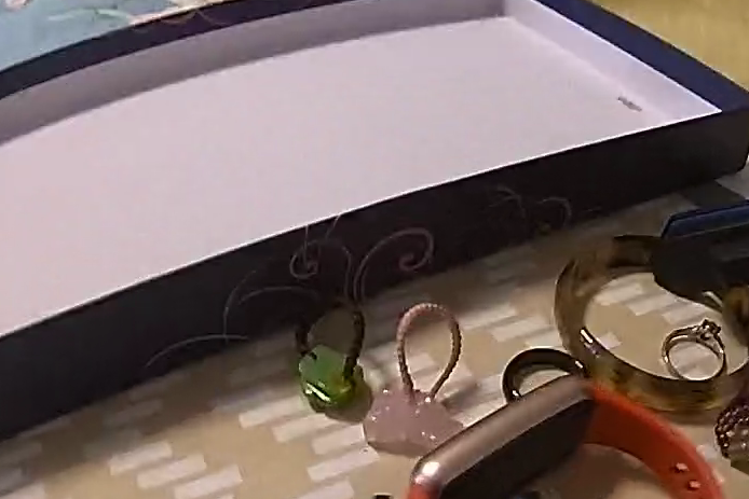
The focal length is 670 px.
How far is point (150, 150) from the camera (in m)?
0.234
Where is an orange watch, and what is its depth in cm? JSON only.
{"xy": [490, 461], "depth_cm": 13.0}
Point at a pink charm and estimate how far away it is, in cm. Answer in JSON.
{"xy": [406, 423], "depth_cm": 15.0}
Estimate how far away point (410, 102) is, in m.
0.263
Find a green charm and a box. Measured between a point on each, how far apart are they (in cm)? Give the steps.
Green charm: at (328, 378), depth ≈ 15.8 cm
Box: at (131, 204), depth ≈ 21.0 cm
Difference across the image ≈ 10.1 cm
Depth difference = 21.0 − 15.8 = 5.2 cm
Distance = √(difference across the image² + depth difference²) = √(10.1² + 5.2²) = 11.4 cm
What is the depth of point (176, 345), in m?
0.158
